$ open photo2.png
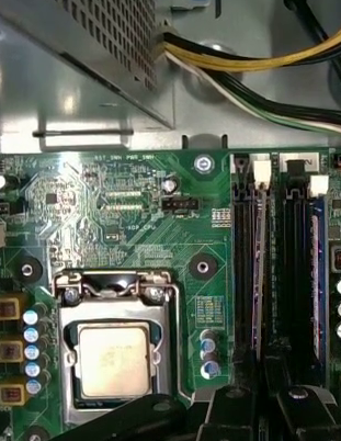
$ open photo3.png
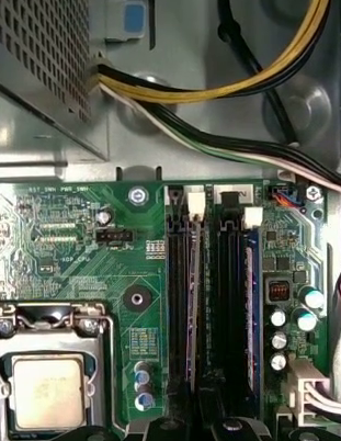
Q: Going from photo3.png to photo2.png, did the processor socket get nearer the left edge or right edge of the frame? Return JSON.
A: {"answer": "right edge"}
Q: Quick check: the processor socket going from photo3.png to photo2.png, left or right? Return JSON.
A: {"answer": "right"}
